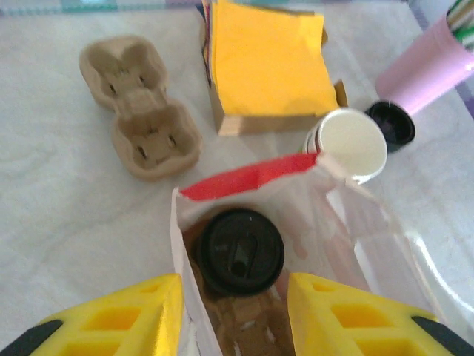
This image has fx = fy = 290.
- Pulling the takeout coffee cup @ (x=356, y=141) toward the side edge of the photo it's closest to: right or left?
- right
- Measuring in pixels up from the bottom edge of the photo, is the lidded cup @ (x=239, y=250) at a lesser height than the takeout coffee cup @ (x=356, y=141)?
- yes
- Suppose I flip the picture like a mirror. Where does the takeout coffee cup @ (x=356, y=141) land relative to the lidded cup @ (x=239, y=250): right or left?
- left
